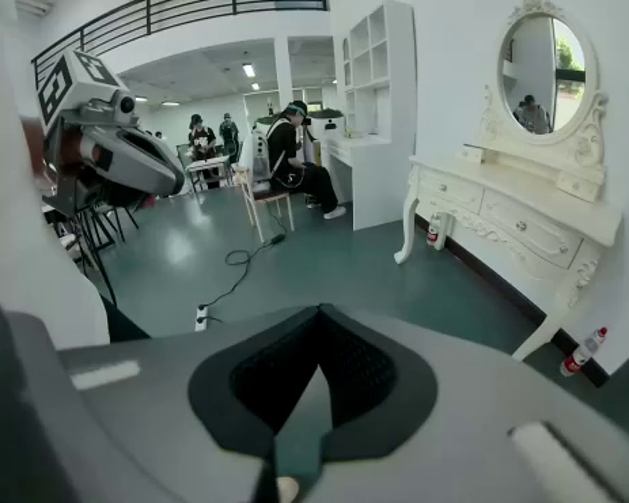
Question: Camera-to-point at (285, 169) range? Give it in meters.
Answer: 1.70

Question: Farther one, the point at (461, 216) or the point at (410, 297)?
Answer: point at (410, 297)

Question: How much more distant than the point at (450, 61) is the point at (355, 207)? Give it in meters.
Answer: 0.95

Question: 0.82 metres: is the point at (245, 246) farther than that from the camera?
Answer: Yes

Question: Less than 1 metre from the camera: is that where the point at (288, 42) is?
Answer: No

